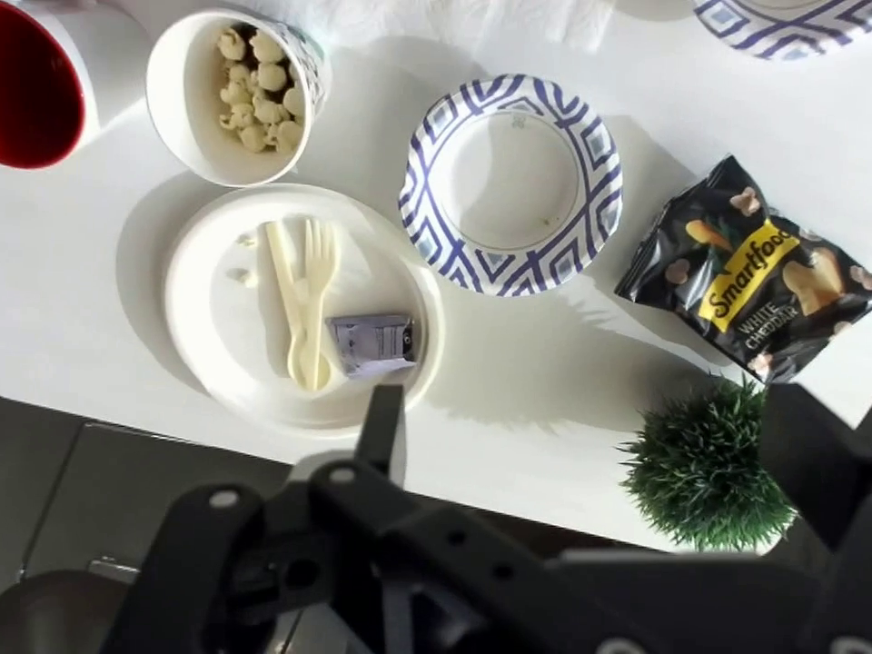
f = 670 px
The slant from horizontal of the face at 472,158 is 2 degrees.
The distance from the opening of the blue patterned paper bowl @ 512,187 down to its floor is 3.5 cm.
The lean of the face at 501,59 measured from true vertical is 90 degrees.
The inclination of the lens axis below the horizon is 61 degrees.
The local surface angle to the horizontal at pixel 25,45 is 83 degrees.
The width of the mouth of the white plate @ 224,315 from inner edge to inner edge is 20.2 cm.
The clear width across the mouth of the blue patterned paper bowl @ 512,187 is 13.7 cm.
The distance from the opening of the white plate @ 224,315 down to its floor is 1.9 cm.
